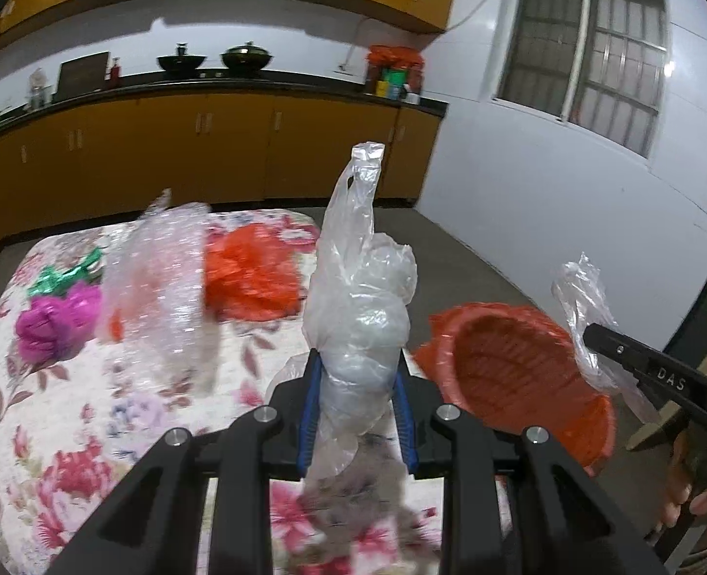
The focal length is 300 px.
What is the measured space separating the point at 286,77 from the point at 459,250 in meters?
1.685

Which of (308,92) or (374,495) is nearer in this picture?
(374,495)

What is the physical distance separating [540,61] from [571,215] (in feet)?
3.530

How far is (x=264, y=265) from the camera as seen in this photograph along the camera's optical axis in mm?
317

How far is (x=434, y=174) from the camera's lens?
6.551 ft

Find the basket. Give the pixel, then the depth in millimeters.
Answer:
[514,361], 427 millimeters

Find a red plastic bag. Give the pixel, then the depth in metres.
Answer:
(256,274), 0.315 metres

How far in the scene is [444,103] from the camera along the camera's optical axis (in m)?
1.765

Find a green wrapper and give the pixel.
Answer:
(62, 278)

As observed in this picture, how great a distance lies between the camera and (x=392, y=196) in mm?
2073

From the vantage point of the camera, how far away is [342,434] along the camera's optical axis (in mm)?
112

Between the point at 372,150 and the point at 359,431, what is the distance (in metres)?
0.130

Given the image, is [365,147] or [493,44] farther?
[493,44]

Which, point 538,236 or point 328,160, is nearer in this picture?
point 538,236

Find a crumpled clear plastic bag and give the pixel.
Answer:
(361, 308)

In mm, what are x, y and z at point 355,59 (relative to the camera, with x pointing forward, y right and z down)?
(1790, 7, -1732)

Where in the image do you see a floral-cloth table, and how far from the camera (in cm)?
(115, 405), 17.8 cm

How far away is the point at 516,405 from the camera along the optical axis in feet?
1.427

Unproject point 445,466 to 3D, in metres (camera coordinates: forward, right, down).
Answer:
(0.064, 0.023, 0.045)

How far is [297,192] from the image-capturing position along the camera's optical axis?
5.689 ft

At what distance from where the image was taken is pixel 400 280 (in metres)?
0.120

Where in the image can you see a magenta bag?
[52, 322]

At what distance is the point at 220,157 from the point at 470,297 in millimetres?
1484
